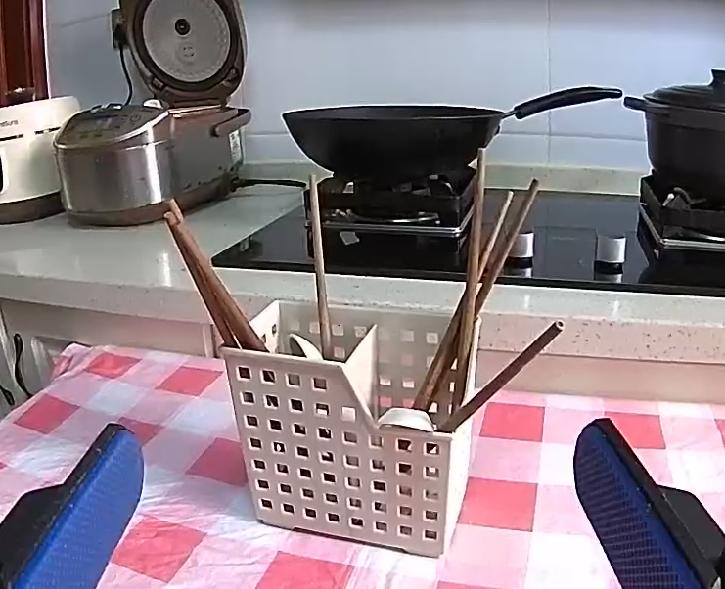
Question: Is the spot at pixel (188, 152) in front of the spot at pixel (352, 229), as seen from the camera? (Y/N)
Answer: N

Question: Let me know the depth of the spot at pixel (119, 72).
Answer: 1239 mm

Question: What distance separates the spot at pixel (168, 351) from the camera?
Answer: 694 mm

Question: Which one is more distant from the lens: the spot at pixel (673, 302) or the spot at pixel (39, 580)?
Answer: the spot at pixel (673, 302)

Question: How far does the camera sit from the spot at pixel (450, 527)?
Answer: 386 mm

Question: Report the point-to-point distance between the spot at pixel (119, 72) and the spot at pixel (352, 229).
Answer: 817 mm

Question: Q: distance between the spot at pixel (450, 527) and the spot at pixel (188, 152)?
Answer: 742 mm

